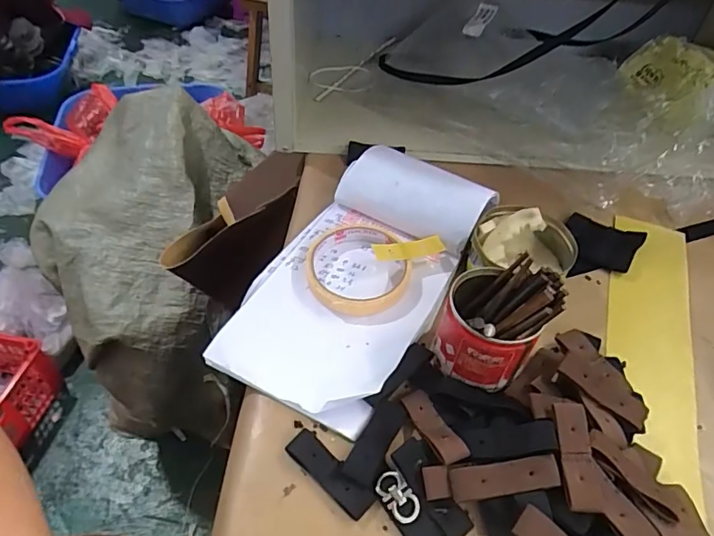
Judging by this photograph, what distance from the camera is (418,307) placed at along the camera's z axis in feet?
1.33

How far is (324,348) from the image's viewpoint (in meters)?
0.37

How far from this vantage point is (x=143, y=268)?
837 mm

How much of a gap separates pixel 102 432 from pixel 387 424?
956 mm

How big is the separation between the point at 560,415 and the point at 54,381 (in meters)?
1.15

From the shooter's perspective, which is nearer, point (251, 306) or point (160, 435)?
point (251, 306)

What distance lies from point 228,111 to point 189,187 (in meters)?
0.80

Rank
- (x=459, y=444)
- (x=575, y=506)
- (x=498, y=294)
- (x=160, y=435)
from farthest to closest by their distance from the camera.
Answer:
1. (x=160, y=435)
2. (x=498, y=294)
3. (x=459, y=444)
4. (x=575, y=506)

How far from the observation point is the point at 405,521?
0.977 ft

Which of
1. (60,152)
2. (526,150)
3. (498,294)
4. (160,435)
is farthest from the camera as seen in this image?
(60,152)

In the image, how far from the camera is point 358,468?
1.035 ft

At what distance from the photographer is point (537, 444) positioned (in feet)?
1.01

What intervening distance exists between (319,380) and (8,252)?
1088mm

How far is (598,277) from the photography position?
0.46m

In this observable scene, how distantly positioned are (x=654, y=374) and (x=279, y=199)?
0.41 meters

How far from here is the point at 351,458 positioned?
0.32 m

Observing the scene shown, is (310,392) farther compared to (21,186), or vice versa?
(21,186)

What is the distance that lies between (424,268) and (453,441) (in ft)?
0.53

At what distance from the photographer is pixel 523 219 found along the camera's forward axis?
1.440 feet

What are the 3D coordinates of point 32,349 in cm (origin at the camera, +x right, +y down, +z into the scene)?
(-66.9, 16.8, 103.6)

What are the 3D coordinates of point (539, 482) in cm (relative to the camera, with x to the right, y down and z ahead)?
(10.8, 12.7, 29.7)

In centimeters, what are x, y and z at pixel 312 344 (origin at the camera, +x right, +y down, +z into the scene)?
(-3.3, 5.7, 37.6)

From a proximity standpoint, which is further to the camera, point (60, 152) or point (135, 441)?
point (60, 152)
